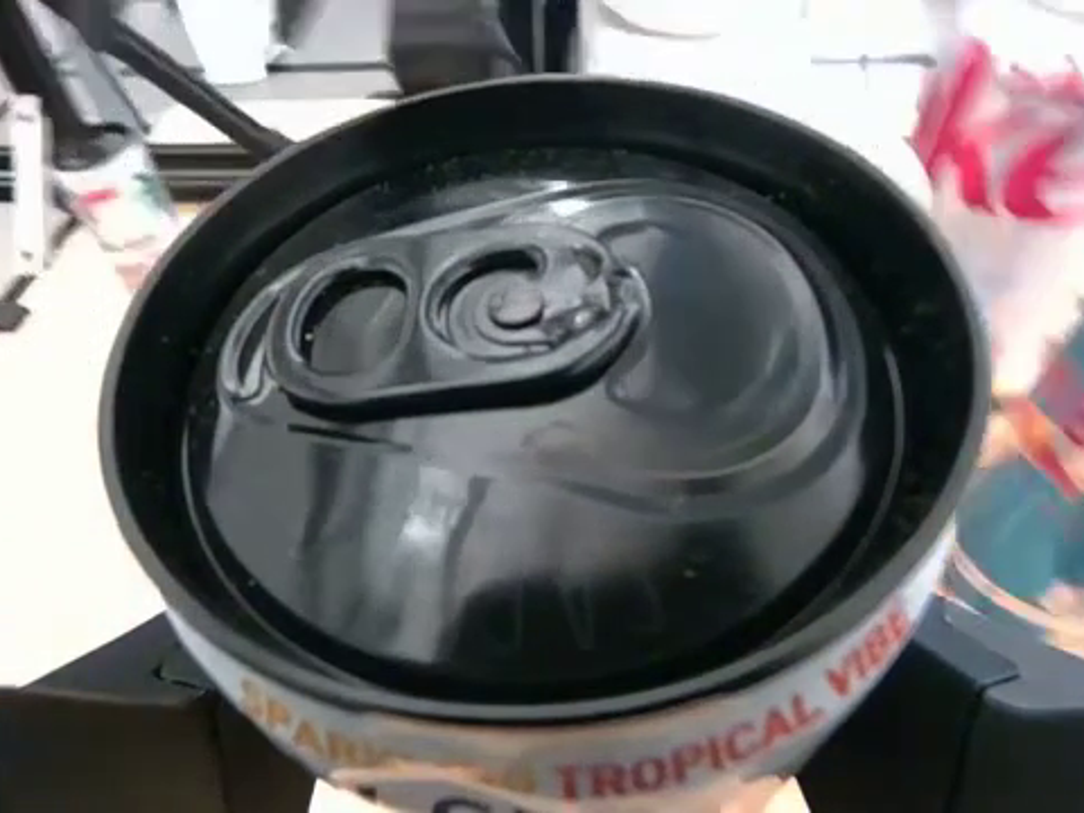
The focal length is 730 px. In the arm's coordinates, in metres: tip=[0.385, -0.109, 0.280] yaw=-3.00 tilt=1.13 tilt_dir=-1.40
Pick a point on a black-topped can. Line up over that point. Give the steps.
Black-topped can: at (543, 373)
Spot straight below the gripper: (550, 534)
Gap right in the picture ≈ -0.002 m
Gap up in the picture ≈ -0.012 m (as if seen from straight overhead; perspective puts the point's pixel above the landing spot)
Picture right, in the arm's axes = (cos(yaw), sin(yaw)) = (cos(-3.00), sin(-3.00)) = (-0.990, -0.141)
Picture up, in the arm's axes = (-sin(yaw), cos(yaw)) = (0.141, -0.990)
Move = gap right × picture right + gap up × picture up = -0.002 × (-0.990, -0.141) + (-0.012) × (0.141, -0.990) = (0.000, 0.012) m
Goal = tip + move = (0.385, -0.109) + (0.000, 0.012) = (0.385, -0.097) m
Length of the move = √(0.000² + 0.012²) = 0.012 m
Lined up to begin with (within 0.02 m)? 0.012 < 0.02, so yes
